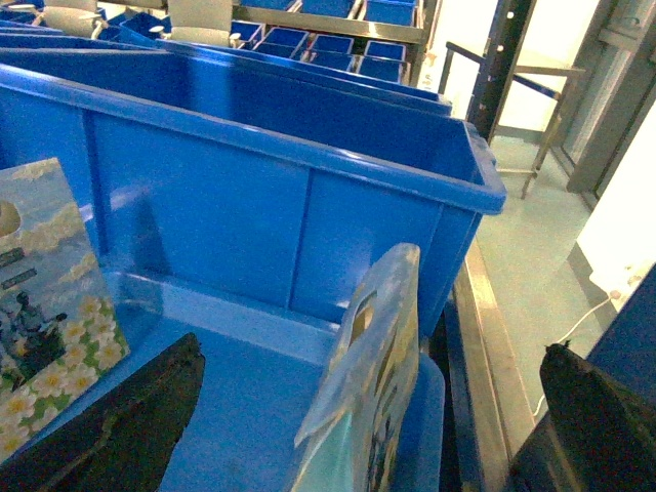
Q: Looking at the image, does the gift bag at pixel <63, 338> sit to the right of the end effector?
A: no
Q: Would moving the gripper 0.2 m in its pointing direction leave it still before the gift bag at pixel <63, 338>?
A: no
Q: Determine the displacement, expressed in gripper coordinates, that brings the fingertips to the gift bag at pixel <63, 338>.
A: 0.192 m left, 0.113 m down, 0.126 m forward
